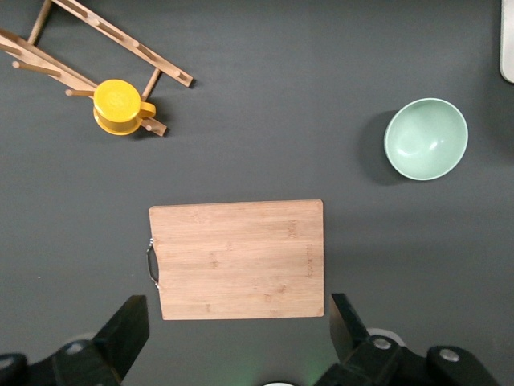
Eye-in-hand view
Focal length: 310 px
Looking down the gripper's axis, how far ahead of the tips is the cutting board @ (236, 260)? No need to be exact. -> 44 cm
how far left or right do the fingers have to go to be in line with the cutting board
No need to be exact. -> 4 cm to the left
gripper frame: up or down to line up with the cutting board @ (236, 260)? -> down
